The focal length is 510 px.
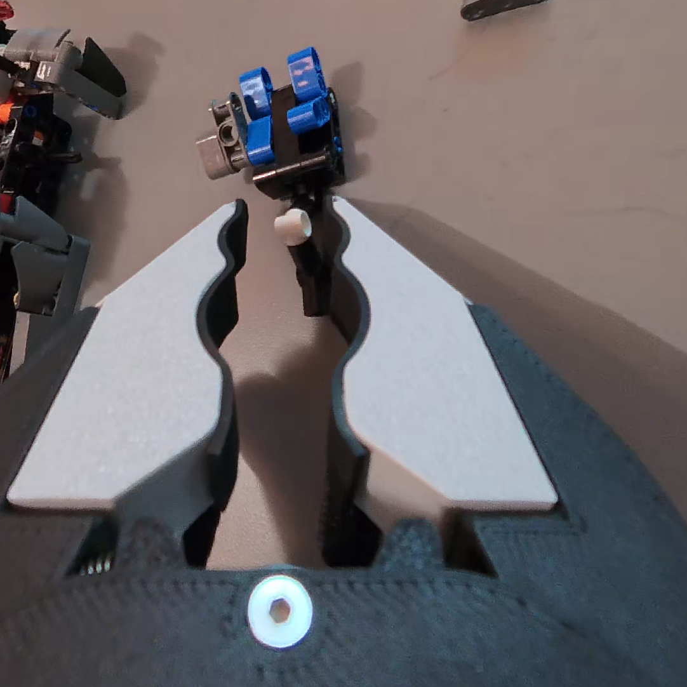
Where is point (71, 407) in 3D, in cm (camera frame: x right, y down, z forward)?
(-4.0, 0.9, 7.3)

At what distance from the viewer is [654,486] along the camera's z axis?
2.88 inches

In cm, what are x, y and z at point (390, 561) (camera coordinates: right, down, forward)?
(0.4, 2.3, 6.2)

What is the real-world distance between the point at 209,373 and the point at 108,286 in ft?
0.408

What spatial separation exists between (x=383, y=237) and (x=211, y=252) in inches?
1.49

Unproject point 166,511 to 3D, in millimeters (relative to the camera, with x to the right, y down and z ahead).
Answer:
(-24, 22, 71)

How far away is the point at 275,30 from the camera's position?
6.45 inches

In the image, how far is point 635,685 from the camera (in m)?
0.054

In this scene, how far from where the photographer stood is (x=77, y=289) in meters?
0.187

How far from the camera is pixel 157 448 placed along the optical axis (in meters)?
0.070

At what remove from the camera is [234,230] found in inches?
4.55

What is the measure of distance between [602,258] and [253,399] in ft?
0.326

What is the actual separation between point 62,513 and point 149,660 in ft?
0.074

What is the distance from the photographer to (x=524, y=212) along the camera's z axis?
0.433 feet

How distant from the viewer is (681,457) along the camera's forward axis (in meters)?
0.119

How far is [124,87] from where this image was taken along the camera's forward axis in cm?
18.4

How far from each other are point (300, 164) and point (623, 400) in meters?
0.096
